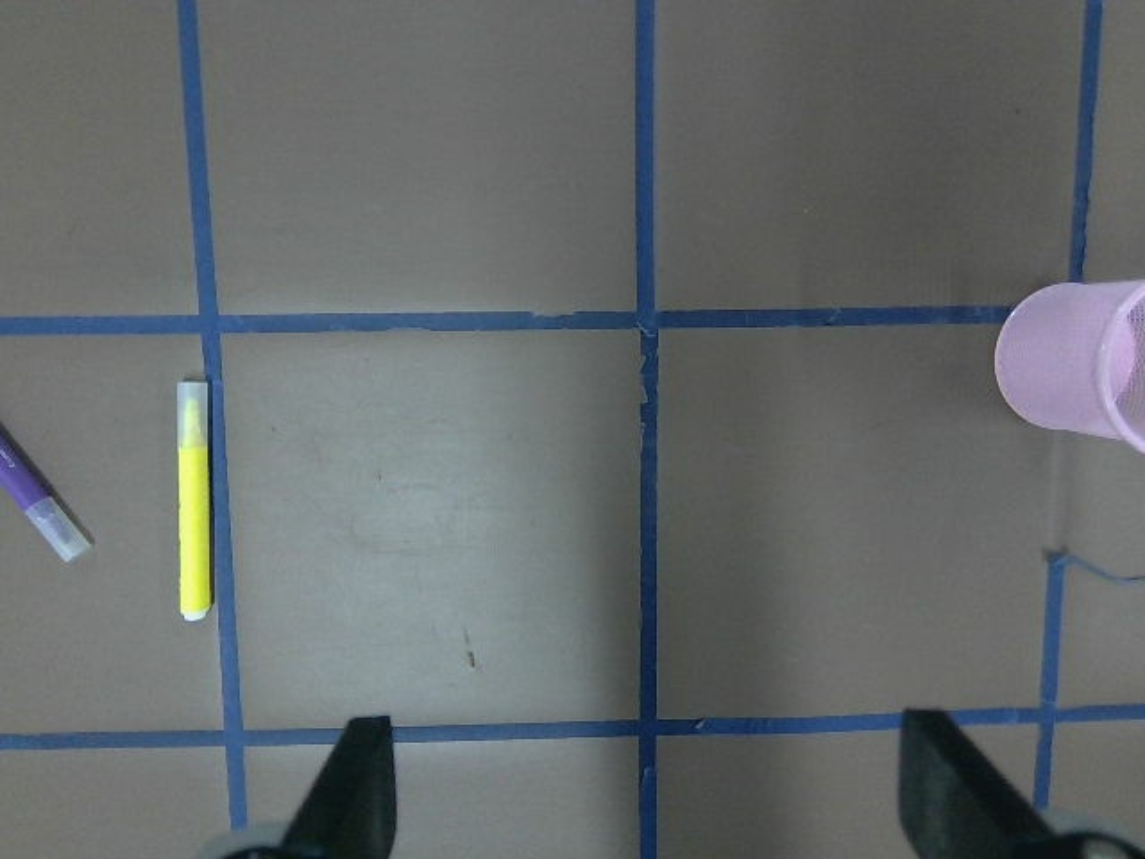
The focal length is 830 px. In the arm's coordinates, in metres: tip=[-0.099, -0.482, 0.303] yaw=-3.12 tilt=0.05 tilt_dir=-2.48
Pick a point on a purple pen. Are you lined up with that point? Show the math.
Purple pen: at (42, 509)
Going straight down, the gripper lands at: (580, 489)
Error right in the image ≈ -0.296 m
Error up in the image ≈ -0.003 m
Image right, in the arm's axes = (cos(yaw), sin(yaw)) = (cos(-3.12), sin(-3.12)) = (-1.000, -0.022)
Image up, in the arm's axes = (-sin(yaw), cos(yaw)) = (0.022, -1.000)
Move = error right * image right + error up * image up = -0.296 * (-1.000, -0.022) + (-0.003) * (0.022, -1.000) = (0.296, 0.010) m
Goal = tip + move = (-0.099, -0.482) + (0.296, 0.010) = (0.197, -0.472) m
Distance to move = sqrt(0.296^2 + 0.010^2) = 0.296 m
Lined up (within 0.02 m)? 0.296 >= 0.02, so no
